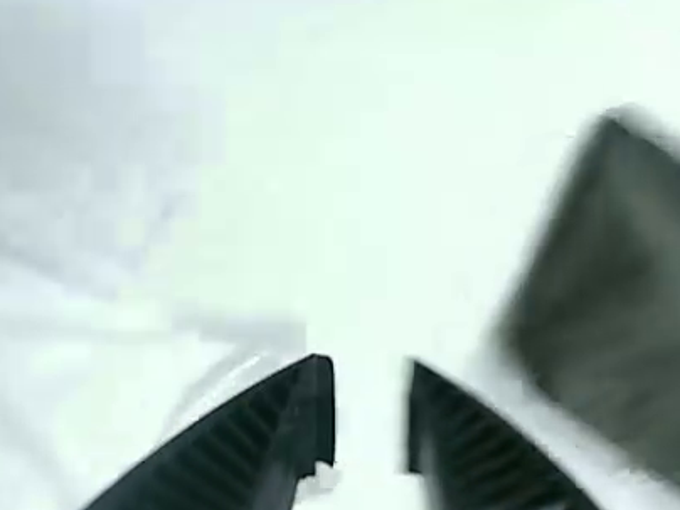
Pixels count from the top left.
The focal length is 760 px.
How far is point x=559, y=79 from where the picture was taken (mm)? 355 millimeters.
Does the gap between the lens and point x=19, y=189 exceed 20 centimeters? Yep.
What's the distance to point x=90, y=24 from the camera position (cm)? 32.1 centimeters.
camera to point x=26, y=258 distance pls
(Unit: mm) 295 millimeters.
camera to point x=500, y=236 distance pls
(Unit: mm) 329 millimeters.
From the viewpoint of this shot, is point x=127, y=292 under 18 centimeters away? Nope.
